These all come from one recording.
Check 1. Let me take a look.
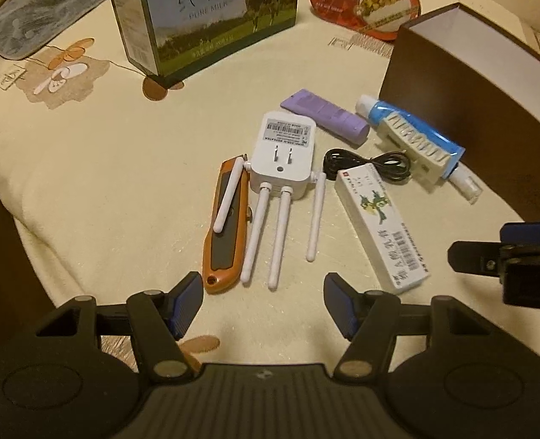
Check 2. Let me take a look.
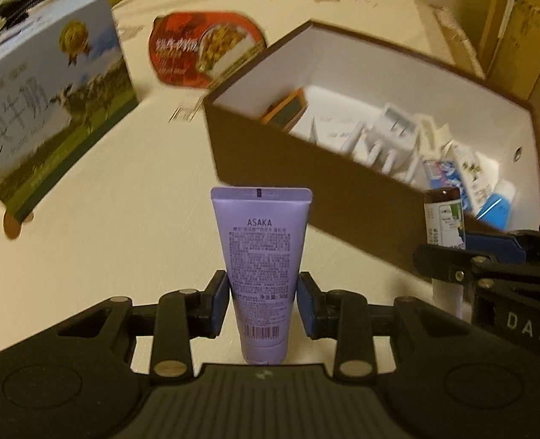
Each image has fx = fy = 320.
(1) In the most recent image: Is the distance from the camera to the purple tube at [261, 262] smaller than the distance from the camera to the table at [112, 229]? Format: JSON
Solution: {"answer": true}
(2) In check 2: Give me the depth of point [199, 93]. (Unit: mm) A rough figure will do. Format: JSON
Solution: {"answer_mm": 473}
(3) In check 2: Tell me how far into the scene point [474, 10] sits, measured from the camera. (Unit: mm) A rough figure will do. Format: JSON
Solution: {"answer_mm": 716}
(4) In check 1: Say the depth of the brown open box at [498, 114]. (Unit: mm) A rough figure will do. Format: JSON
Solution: {"answer_mm": 259}
